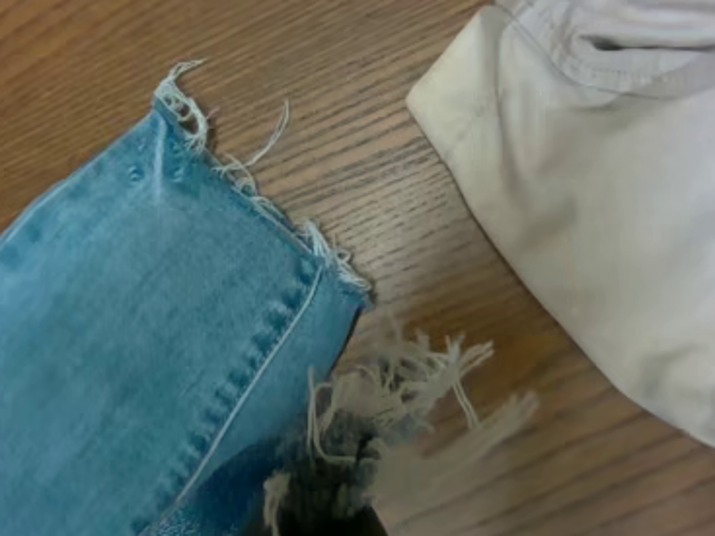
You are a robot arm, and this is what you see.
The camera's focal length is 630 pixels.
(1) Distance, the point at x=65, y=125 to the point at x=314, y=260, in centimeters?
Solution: 12.0 centimeters
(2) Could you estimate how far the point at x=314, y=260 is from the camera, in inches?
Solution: 9.4 inches
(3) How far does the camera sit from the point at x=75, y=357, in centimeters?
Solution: 25.1 centimeters
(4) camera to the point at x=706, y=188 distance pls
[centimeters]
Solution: 21.1 centimeters
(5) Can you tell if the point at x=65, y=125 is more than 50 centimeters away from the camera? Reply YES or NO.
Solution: NO
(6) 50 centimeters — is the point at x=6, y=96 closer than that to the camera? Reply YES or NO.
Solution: YES
